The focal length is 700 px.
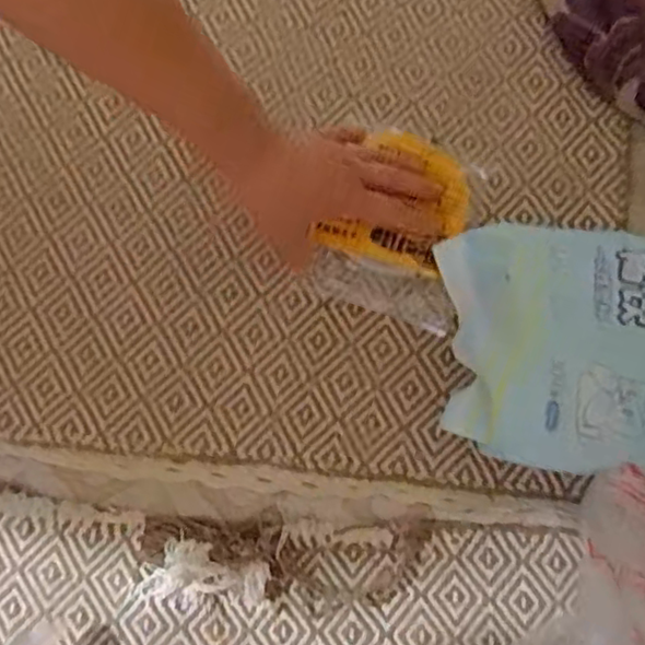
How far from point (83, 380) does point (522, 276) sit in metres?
0.307

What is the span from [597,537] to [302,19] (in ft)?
1.429

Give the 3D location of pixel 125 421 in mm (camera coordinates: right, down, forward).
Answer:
(-137, 69, 489)

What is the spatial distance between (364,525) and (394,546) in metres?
0.024

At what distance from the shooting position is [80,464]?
482 millimetres

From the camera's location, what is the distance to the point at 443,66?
1.809ft

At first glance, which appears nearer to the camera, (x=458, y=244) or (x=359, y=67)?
(x=458, y=244)

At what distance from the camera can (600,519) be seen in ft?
1.312

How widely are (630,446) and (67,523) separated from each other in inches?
14.26

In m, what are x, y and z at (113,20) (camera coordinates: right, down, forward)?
(-0.096, -0.138, 0.330)

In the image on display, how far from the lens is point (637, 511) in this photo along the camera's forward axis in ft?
1.273

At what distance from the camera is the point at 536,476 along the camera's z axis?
464 millimetres

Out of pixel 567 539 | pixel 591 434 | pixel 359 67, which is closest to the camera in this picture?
pixel 591 434

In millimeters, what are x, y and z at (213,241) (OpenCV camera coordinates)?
(-80, -60, 525)

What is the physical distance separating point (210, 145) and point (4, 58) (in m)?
0.274

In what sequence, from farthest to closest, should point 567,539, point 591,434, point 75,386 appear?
point 75,386 > point 567,539 > point 591,434

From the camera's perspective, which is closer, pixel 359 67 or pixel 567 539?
pixel 567 539

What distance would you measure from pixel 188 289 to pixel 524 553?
0.970 feet

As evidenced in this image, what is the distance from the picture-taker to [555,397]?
40.8 centimetres

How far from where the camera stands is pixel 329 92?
55.0 centimetres

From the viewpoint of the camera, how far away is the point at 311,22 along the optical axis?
0.564 m

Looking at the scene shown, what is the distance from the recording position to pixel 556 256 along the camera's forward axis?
0.437 m
